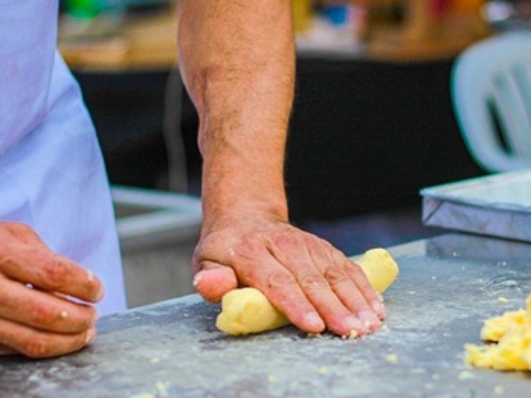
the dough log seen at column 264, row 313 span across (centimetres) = 4
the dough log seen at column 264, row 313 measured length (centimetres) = 15
